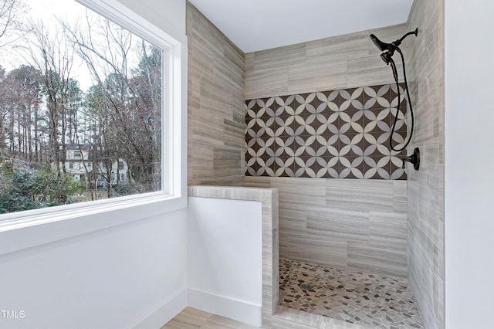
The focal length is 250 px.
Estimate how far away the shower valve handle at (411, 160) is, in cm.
191.2
